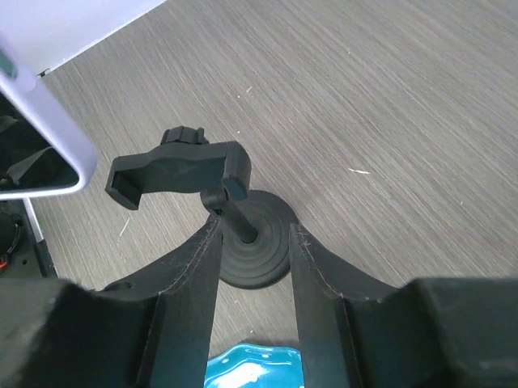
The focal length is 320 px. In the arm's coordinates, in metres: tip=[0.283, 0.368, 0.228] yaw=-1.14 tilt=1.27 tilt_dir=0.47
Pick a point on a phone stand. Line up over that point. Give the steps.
Phone stand: at (184, 165)
Going straight down, the gripper lands at: (286, 284)
Gap right in the picture ≈ -0.037 m
Gap up in the picture ≈ 0.035 m
Picture right, in the arm's axes = (cos(yaw), sin(yaw)) = (cos(-1.14), sin(-1.14)) = (0.418, -0.909)
Picture up, in the arm's axes = (-sin(yaw), cos(yaw)) = (0.909, 0.418)
Move = gap right · picture right + gap up · picture up = -0.037 · (0.418, -0.909) + 0.035 · (0.909, 0.418) = (0.016, 0.048) m
New position = tip + move = (0.283, 0.368) + (0.016, 0.048) = (0.299, 0.416) m
Distance to move = √(0.016² + 0.048²) = 0.051 m
Lined up before the move (within 0.02 m)? 0.051 ≥ 0.02, so no
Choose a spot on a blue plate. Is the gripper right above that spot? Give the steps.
Blue plate: at (247, 365)
Going straight down, the gripper lands at: (286, 284)
Gap right in the picture ≈ -0.041 m
Gap up in the picture ≈ -0.077 m
Picture right, in the arm's axes = (cos(yaw), sin(yaw)) = (cos(-1.14), sin(-1.14)) = (0.418, -0.909)
Picture up, in the arm's axes = (-sin(yaw), cos(yaw)) = (0.909, 0.418)
Move = gap right · picture right + gap up · picture up = -0.041 · (0.418, -0.909) + (-0.077) · (0.909, 0.418) = (-0.087, 0.005) m
New position = tip + move = (0.283, 0.368) + (-0.087, 0.005) = (0.196, 0.373) m
Distance to move = √((-0.087)² + 0.005²) = 0.087 m
Lined up (within 0.02 m)? 0.087 ≥ 0.02, so no
